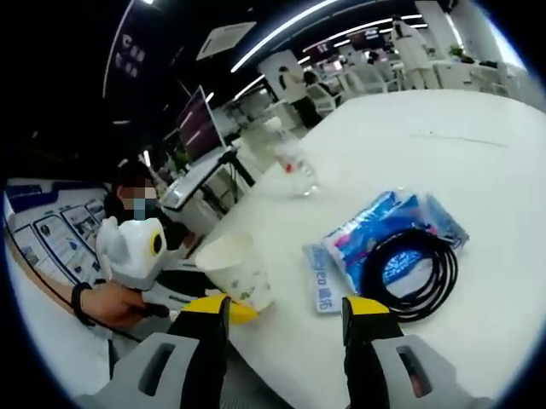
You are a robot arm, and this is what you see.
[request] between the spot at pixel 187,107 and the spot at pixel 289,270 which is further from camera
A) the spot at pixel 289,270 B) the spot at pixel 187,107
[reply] B
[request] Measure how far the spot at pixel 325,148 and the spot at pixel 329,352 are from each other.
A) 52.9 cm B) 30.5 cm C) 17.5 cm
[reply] A
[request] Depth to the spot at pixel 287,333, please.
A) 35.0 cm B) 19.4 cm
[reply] B
